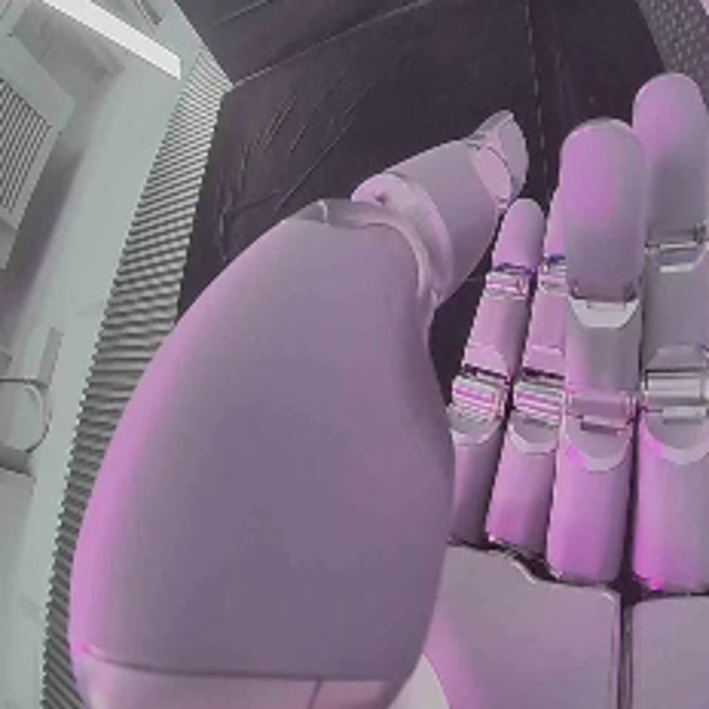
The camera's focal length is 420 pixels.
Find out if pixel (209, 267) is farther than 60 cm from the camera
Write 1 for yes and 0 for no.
1
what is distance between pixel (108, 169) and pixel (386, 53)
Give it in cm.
Roughly 127.8 cm.
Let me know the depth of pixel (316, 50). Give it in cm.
Looks like 117.0 cm.
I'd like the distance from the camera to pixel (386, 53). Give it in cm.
Maybe 99.5 cm.
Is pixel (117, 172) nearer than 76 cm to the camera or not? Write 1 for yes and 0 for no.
0
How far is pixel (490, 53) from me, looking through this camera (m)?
Depth: 0.816 m.
